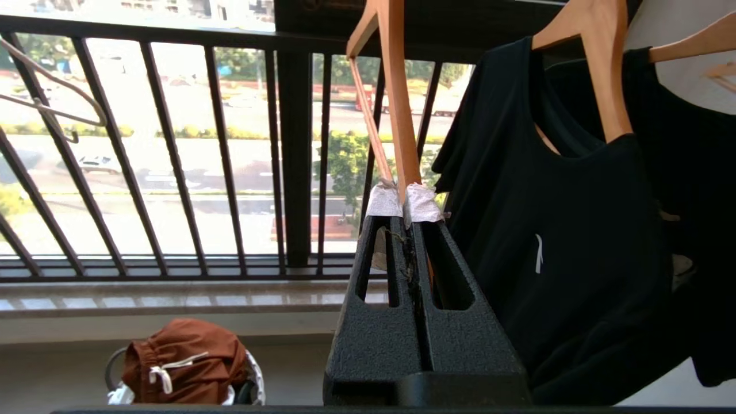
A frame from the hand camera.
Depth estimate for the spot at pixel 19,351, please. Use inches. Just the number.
53.5
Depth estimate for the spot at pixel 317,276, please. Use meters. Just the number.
1.419
